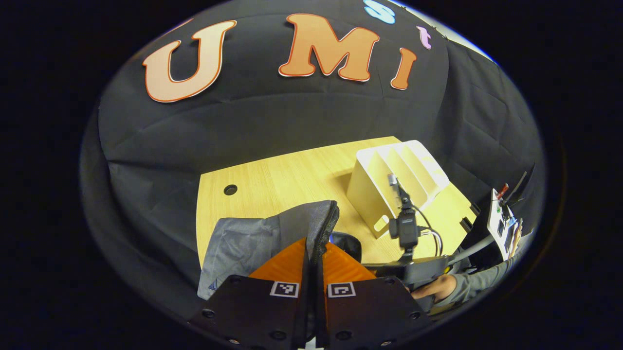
**Report the depth value at the wooden table at (272,177).**
0.614 m from the camera.

**Report the depth value at the spot at pixel (276,211).**
0.499 m from the camera.

**Report the depth value at the spot at pixel (272,278).**
0.075 m from the camera.

**Report the depth value at the spot at pixel (248,112).**
0.469 m from the camera.

